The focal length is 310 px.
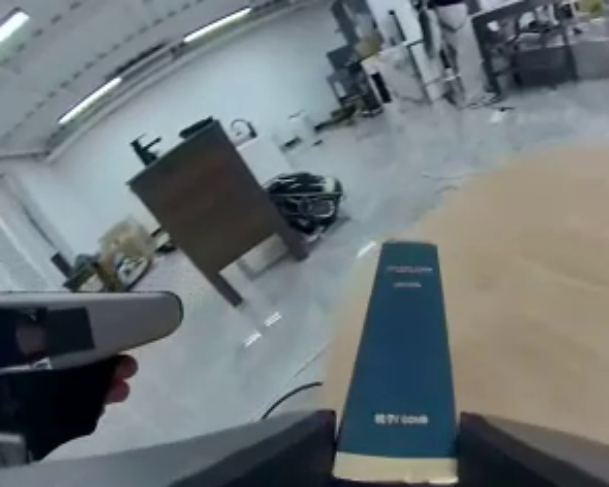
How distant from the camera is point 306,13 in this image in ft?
17.92

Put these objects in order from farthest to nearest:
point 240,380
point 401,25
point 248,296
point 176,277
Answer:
point 401,25 → point 176,277 → point 248,296 → point 240,380

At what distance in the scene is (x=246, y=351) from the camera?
3.950 ft

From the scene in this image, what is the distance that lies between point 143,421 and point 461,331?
1.49 meters

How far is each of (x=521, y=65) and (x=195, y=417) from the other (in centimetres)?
351.7

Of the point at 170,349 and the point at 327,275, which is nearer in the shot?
the point at 327,275

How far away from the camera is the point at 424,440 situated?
82mm

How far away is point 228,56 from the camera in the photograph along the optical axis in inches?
217.42

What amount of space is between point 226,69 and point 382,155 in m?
4.58

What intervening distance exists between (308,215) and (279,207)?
0.16 m

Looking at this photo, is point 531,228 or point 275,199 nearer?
point 531,228

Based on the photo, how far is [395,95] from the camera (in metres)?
3.67

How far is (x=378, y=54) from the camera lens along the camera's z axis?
11.552 ft

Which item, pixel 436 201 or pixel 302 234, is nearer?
pixel 436 201

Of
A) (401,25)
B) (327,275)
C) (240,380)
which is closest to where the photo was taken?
(240,380)

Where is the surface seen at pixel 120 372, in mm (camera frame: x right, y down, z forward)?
(-111, 72, 173)

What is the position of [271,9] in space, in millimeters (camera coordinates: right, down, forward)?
(-843, -4378, 5375)

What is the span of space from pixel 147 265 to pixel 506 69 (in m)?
4.47

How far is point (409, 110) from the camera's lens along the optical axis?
353.0 centimetres

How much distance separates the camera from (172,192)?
1.34m

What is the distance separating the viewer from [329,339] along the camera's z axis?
3.237ft

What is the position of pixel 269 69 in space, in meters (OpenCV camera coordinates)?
(-0.783, -3.275, 5.732)

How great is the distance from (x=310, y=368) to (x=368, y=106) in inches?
181.83
